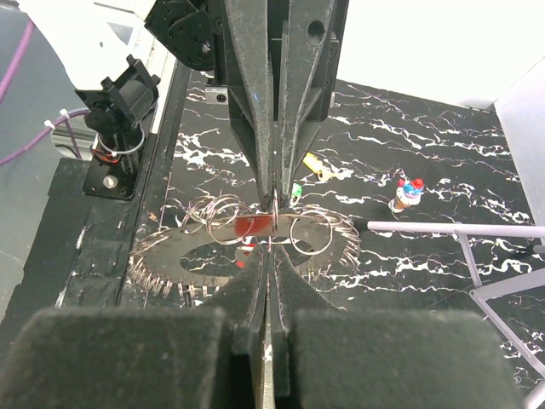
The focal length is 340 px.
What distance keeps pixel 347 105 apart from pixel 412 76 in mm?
197

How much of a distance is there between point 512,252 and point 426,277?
0.206 meters

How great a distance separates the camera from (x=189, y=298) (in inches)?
17.64

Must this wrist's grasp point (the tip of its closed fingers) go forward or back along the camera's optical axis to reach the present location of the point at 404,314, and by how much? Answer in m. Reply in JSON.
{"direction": "back", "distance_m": 0.116}

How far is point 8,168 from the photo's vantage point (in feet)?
1.531

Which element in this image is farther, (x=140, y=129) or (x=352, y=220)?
(x=352, y=220)

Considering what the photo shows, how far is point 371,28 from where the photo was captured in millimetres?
649

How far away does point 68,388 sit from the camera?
0.094ft

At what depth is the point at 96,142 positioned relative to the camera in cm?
50.8

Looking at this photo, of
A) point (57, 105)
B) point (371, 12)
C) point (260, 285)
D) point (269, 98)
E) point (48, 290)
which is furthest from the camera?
point (371, 12)

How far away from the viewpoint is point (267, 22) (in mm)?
156

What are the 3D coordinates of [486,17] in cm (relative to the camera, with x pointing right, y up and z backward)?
(40.5, 36.0, -62.5)

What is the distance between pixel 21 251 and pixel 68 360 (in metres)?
0.500

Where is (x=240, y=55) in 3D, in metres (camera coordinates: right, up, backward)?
(-0.014, 0.068, -0.148)

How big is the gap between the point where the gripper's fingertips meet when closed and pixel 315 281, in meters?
0.363

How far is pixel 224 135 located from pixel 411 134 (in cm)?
38.8

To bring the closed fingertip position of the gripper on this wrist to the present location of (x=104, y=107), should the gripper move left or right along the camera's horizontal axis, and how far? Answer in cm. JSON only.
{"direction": "left", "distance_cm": 20.2}

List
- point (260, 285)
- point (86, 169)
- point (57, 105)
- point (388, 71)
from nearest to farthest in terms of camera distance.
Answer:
point (260, 285) < point (86, 169) < point (57, 105) < point (388, 71)

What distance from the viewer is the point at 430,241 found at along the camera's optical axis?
58.1 cm

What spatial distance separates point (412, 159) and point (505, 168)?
9.13 inches

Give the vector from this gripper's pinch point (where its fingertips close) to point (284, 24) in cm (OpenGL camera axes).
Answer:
(0.7, 10.4, -0.3)

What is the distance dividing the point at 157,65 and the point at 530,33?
727 mm

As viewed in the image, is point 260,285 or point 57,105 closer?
point 260,285

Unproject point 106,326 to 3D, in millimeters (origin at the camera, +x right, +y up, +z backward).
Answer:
(-16, -11, -32)

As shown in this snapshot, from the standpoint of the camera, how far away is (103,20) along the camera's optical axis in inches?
14.43

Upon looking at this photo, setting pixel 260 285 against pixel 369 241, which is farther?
pixel 369 241

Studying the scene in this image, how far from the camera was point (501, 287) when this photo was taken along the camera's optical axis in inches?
18.48
